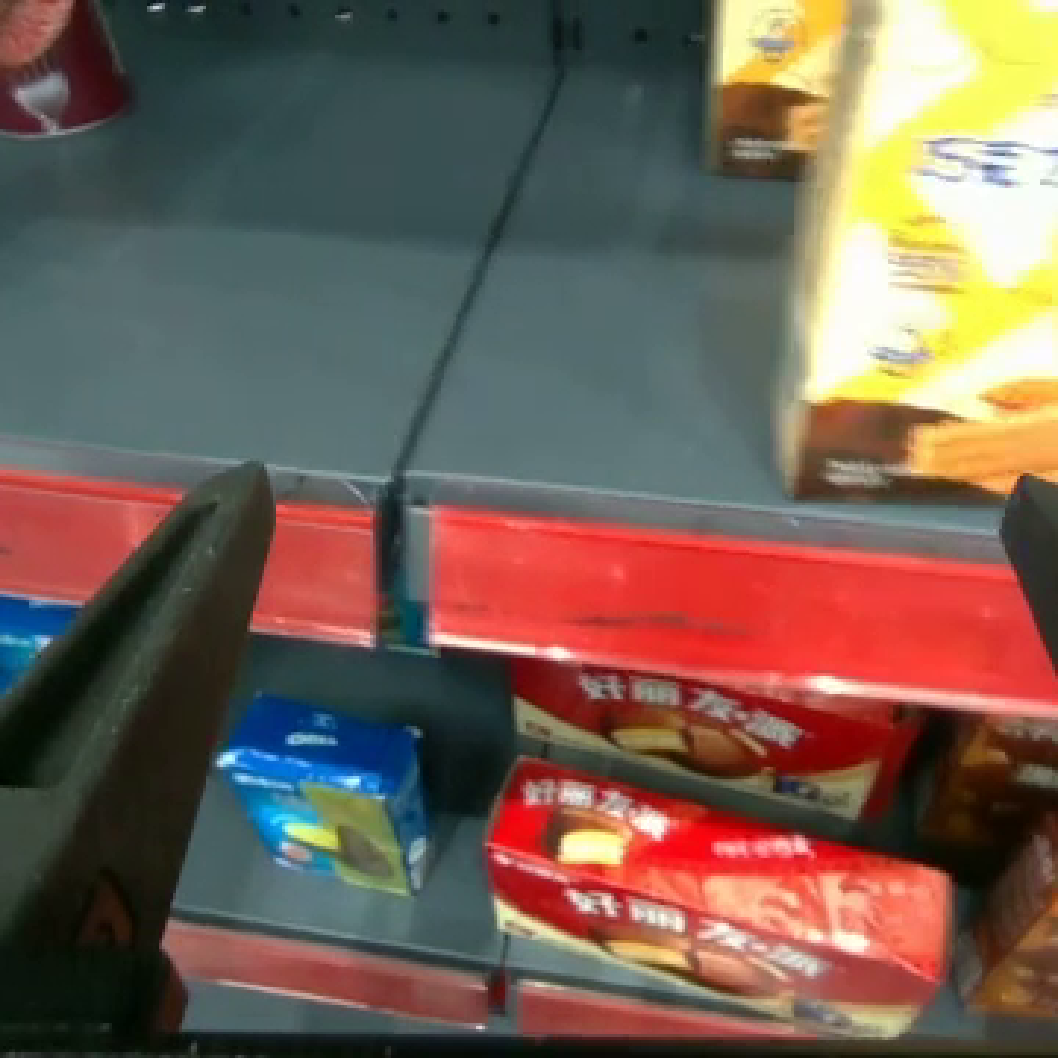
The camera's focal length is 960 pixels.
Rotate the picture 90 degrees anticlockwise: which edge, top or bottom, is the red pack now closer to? top
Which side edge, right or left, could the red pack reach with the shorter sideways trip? right
